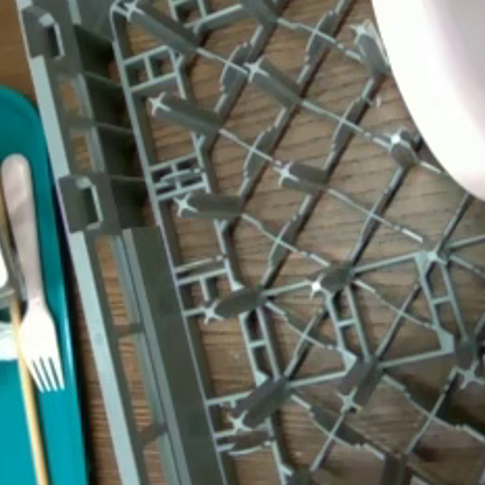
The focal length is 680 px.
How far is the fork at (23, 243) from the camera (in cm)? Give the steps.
Real size ≈ 15.6 cm
Edges: (10, 157), (46, 389)
Apparent size = sqrt((46 - 10)^2 + (389 - 157)^2) = 235 px
Depth = focal length * real size / apparent size = 680 * 15.6 / 235 = 45.1 cm
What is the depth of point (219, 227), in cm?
40.1
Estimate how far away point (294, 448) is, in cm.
38.0
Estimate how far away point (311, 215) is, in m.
0.395
